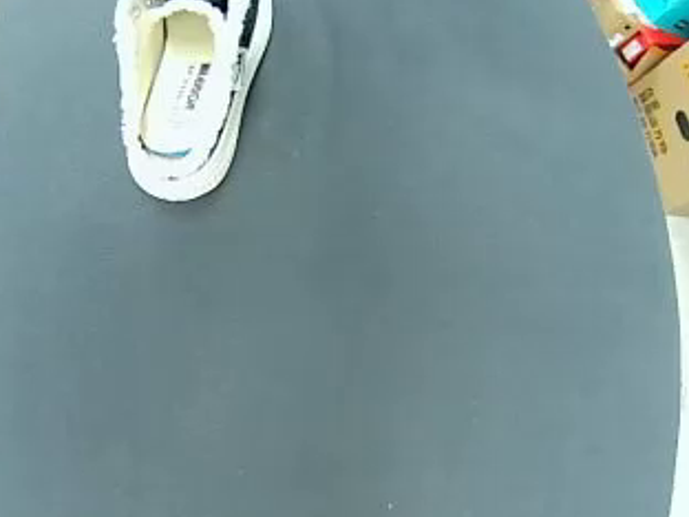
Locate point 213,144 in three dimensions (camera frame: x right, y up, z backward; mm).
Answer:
(-88, 83, -314)

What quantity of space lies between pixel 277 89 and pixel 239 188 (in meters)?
0.097

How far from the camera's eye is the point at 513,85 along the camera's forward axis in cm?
41.9

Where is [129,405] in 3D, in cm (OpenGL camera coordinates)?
(-14.9, -9.9, -28.6)

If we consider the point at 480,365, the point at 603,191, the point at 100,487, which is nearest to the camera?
the point at 100,487

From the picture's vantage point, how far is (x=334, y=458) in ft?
0.996

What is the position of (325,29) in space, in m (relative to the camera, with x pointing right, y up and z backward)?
(-0.007, 0.213, -0.394)

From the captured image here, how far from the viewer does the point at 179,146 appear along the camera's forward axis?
1.018 feet

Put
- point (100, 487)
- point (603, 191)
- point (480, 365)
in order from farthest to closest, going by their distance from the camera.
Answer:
point (603, 191) > point (480, 365) > point (100, 487)

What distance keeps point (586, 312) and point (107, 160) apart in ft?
1.367

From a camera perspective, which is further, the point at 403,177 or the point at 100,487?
the point at 403,177

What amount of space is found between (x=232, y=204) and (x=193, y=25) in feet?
0.482

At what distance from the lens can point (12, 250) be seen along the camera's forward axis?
297 millimetres

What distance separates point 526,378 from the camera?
34.6 cm

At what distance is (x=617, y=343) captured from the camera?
1.226 feet

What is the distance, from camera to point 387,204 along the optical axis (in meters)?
0.357

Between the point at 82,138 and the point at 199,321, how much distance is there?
7.30 inches

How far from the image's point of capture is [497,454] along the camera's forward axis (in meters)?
0.327

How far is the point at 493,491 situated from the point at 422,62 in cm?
36.8

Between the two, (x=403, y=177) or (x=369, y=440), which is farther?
(x=403, y=177)

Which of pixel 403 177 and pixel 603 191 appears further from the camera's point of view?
pixel 603 191

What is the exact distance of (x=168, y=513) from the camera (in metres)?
0.272

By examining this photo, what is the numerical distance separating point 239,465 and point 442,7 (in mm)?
467
